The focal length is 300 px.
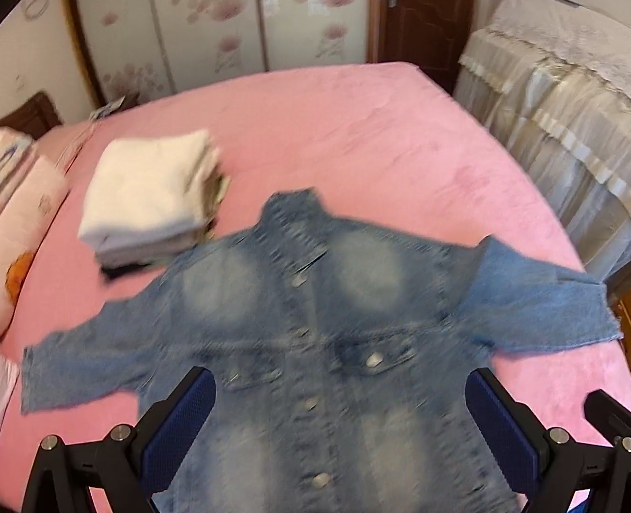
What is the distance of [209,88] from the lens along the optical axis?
3.906 ft

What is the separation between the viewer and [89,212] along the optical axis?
432 millimetres

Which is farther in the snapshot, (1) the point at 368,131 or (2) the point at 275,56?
(2) the point at 275,56

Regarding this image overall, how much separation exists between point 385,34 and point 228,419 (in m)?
2.766

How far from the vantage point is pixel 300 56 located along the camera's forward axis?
1.664 m

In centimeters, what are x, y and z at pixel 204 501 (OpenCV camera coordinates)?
(-15.3, 30.9, 26.9)

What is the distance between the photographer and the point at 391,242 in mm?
504

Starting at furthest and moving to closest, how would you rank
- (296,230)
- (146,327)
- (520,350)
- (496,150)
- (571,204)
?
(571,204), (496,150), (296,230), (146,327), (520,350)

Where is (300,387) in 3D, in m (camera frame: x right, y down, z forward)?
(-0.021, 0.172, 0.368)

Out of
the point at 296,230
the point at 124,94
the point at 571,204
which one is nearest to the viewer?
the point at 296,230

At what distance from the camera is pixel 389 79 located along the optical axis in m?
1.057

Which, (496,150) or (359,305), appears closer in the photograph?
(359,305)

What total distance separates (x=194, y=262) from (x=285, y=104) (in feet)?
2.321

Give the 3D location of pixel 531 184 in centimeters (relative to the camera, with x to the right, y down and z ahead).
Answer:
(53.4, -19.6, 59.2)

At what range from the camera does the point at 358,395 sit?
353mm

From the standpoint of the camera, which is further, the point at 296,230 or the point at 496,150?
the point at 496,150

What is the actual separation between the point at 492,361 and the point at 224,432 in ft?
1.288

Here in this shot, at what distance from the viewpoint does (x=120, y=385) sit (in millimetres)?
369

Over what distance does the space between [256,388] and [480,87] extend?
70.45 inches

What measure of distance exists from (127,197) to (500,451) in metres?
0.608

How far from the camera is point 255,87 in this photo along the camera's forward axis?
1.104 meters

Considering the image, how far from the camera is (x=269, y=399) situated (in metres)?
0.359

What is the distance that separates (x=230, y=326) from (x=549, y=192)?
1.239m
